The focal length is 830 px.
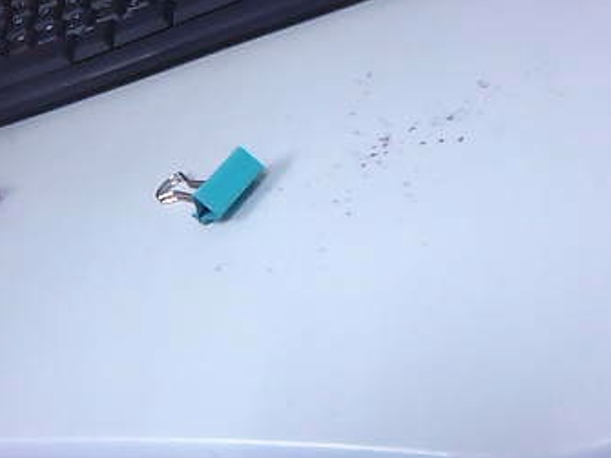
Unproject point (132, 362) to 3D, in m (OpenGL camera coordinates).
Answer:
(-0.053, -0.040, -0.252)

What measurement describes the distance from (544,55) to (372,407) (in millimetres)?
143

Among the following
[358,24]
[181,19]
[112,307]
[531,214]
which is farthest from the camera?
[181,19]

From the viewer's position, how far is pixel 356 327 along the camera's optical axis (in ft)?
0.730

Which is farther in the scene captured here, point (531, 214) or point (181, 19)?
point (181, 19)

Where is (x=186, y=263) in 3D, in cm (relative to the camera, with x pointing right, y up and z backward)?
(-4.0, -1.2, -27.9)

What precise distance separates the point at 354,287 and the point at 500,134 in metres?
0.069

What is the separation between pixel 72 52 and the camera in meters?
0.418

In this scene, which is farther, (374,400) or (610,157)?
(610,157)

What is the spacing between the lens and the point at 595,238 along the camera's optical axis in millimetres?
209

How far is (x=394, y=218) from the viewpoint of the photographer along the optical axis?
249 mm

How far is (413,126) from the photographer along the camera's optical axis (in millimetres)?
280

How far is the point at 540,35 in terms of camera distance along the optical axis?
28.8cm

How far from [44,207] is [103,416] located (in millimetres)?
140

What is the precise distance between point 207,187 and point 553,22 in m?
0.134

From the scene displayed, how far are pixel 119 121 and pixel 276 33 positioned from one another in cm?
8.3

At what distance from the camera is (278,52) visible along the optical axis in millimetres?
367

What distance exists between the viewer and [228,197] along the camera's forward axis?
0.282 meters

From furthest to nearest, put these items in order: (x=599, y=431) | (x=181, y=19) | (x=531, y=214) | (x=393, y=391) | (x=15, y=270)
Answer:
1. (x=181, y=19)
2. (x=15, y=270)
3. (x=531, y=214)
4. (x=393, y=391)
5. (x=599, y=431)

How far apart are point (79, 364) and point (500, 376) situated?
13.8 centimetres

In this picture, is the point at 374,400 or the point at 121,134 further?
the point at 121,134

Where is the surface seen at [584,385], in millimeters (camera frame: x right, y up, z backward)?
(61, -34, -179)

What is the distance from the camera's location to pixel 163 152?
34.5cm
